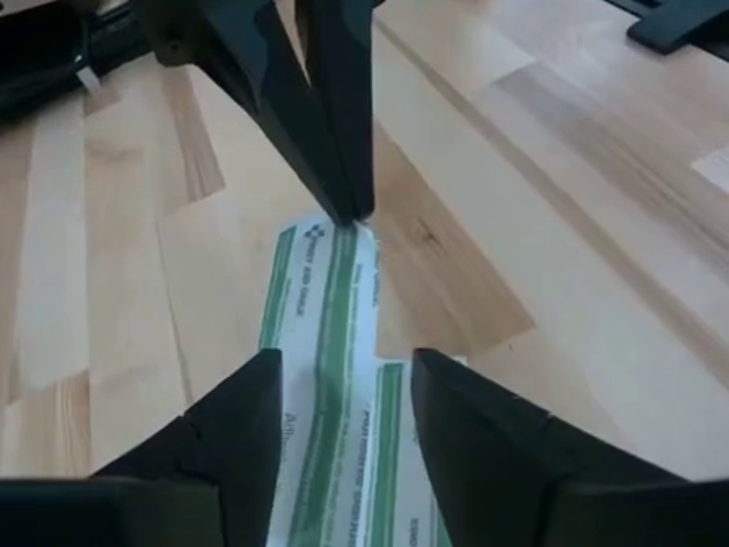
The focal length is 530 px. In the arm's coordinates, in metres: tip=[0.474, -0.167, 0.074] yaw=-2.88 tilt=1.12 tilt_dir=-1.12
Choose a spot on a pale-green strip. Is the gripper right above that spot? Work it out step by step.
Pale-green strip: at (278, 281)
Where the gripper would land: (363, 398)
Offset right in the picture ~ -0.019 m
Offset up in the picture ~ 0.035 m
Picture right, in the arm's axes = (cos(yaw), sin(yaw)) = (cos(-2.88), sin(-2.88)) = (-0.966, -0.259)
Picture up, in the arm's axes = (-sin(yaw), cos(yaw)) = (0.259, -0.966)
Move = offset right * picture right + offset up * picture up = -0.019 * (-0.966, -0.259) + 0.035 * (0.259, -0.966) = (0.027, -0.029) m
Target = tip + move = (0.474, -0.167) + (0.027, -0.029) = (0.501, -0.196) m
Distance to move = sqrt(0.027**2 + (-0.029)**2) = 0.040 m
Lined up (within 0.02 m)? 0.040 >= 0.02, so no
